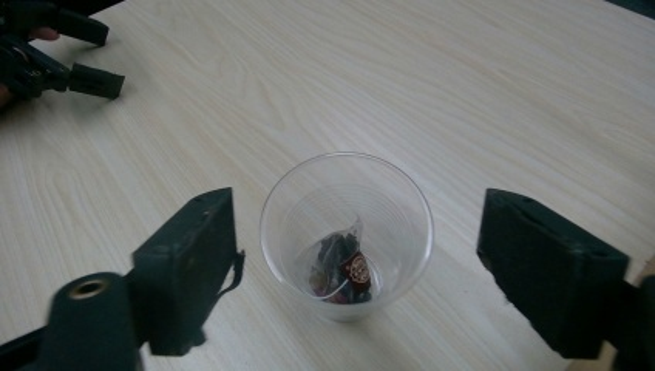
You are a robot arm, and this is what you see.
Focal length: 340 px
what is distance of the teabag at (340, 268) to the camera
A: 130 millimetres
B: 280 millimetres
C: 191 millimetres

C

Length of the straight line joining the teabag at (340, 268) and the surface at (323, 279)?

11 millimetres

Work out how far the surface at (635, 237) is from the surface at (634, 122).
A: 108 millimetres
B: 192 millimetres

A

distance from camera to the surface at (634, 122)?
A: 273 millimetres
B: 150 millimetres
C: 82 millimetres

A

